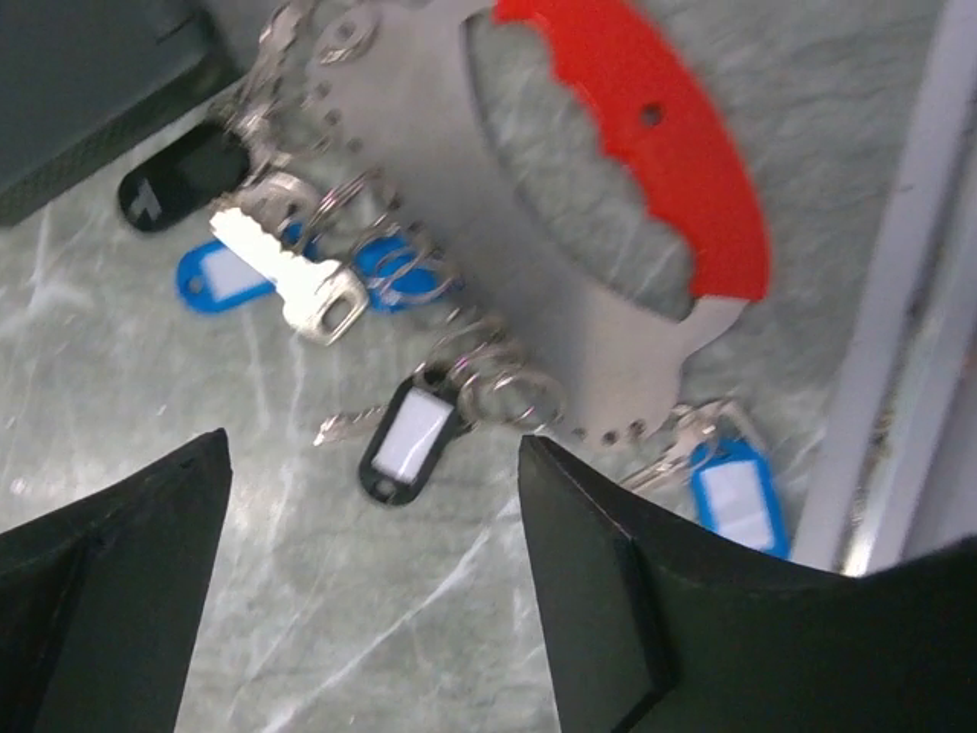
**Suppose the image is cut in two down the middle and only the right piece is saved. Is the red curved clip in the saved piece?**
Yes.

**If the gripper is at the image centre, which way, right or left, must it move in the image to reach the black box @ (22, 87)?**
Left.

